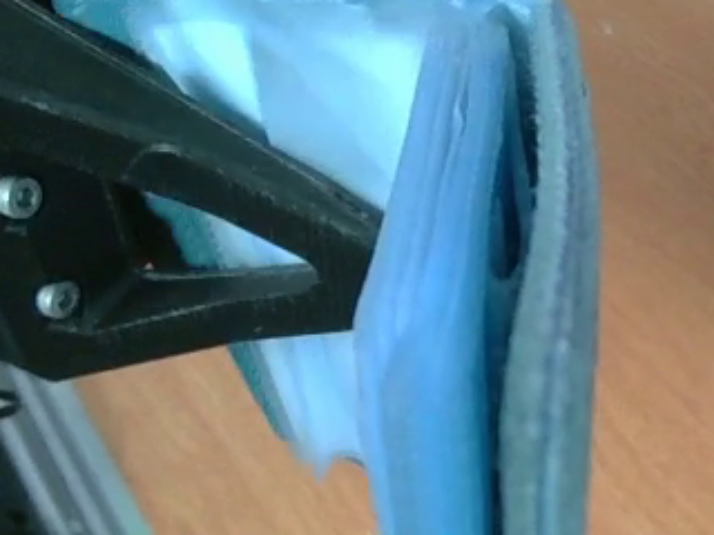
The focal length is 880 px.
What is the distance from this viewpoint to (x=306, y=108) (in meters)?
0.130

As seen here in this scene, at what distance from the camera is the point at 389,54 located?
0.119m

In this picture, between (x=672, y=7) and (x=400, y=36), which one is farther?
(x=672, y=7)

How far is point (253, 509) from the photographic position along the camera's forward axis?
1.537 ft

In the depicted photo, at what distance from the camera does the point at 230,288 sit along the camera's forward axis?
148 mm

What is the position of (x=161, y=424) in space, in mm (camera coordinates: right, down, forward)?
(-110, 91, 515)

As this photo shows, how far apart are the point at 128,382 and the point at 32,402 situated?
2.47 inches

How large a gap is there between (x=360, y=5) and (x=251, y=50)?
0.020m

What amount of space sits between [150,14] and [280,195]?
35 mm

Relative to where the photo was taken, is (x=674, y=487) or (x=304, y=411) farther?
(x=674, y=487)

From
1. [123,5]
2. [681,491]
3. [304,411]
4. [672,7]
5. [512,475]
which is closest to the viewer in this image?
[512,475]

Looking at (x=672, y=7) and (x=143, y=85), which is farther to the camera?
(x=672, y=7)

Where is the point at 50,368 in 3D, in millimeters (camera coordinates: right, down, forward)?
(-54, 18, 164)

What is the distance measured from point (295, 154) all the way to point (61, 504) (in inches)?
17.07

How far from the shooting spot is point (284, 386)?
0.166m

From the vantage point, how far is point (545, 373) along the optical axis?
62mm

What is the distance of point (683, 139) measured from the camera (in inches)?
19.32

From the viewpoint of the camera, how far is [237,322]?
147mm

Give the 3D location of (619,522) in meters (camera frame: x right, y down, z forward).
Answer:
(0.125, 0.122, 0.399)

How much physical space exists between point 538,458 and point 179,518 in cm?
45.1

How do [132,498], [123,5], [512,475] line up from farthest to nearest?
[132,498]
[123,5]
[512,475]

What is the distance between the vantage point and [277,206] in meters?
0.128
